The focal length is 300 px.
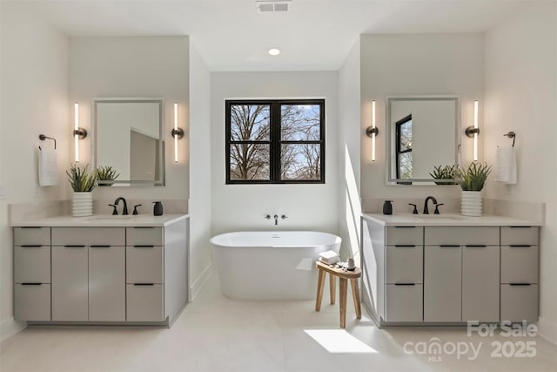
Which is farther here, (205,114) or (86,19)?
(205,114)

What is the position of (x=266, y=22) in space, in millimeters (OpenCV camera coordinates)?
(-109, -1515, 2738)

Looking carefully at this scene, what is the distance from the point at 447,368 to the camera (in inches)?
77.0

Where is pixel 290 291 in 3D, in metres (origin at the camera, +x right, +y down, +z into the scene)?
(0.12, 1.07, 3.00)

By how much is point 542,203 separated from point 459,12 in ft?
5.74

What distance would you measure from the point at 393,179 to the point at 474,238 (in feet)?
2.83

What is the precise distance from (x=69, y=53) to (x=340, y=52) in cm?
286

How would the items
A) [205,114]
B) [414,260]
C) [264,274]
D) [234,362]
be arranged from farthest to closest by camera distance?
1. [205,114]
2. [264,274]
3. [414,260]
4. [234,362]

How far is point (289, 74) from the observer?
13.0 ft

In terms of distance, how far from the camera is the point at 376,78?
2943 millimetres

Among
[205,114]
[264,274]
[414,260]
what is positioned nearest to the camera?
[414,260]

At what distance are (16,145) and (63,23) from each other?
1.25m

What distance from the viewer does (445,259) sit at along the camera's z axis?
2.35 m

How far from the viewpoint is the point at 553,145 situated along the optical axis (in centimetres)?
224

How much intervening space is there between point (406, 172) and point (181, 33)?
2.62 m

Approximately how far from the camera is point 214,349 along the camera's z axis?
7.08ft

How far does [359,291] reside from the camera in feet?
9.96

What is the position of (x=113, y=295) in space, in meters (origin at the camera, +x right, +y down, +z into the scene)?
(-1.33, 0.88, 2.39)

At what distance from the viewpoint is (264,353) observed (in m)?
2.11

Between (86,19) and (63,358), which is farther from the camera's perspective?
(86,19)

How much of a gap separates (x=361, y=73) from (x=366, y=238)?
5.32ft

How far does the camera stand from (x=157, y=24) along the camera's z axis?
2.77 meters

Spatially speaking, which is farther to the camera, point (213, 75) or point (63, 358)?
point (213, 75)
